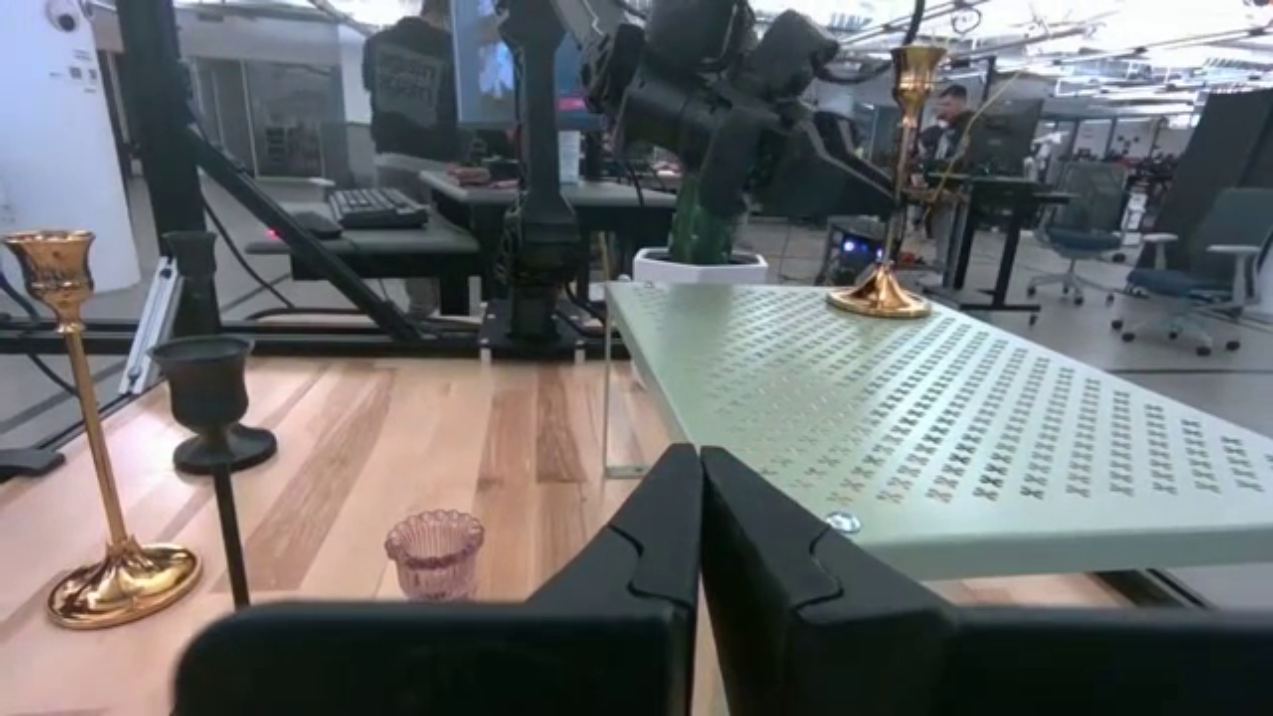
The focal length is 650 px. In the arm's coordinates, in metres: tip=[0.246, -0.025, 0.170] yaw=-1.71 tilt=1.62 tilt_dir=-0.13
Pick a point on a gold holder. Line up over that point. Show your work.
Gold holder: pixel (884, 295)
Spot straight below the gripper: below the image
Gap right in the image ≈ 0.150 m
Gap up in the image ≈ 0.321 m
Image right, in the arm's axes = (cos(yaw), sin(yaw)) = (cos(-1.71), sin(-1.71)) = (-0.139, -0.990)
Image up, in the arm's axes = (-sin(yaw), cos(yaw)) = (0.990, -0.139)
Move = gap right * image right + gap up * image up = 0.150 * (-0.139, -0.990) + 0.321 * (0.990, -0.139) = (0.297, -0.193) m
New position = tip + move = (0.246, -0.025) + (0.297, -0.193) = (0.543, -0.218) m
Length of the move = sqrt(0.297^2 + (-0.193)^2) = 0.354 m
Already lined up (within 0.02 m)? 0.354 >= 0.02, so no
